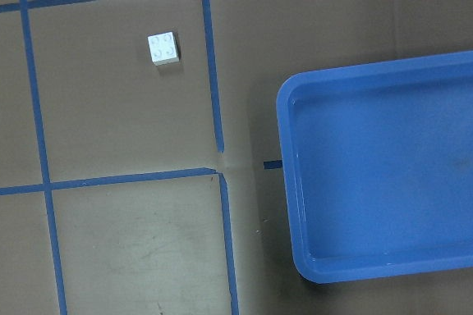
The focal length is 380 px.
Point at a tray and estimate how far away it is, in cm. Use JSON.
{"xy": [383, 139], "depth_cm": 49.9}
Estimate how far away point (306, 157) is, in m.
0.505
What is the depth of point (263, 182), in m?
0.513
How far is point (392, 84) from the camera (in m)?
0.490
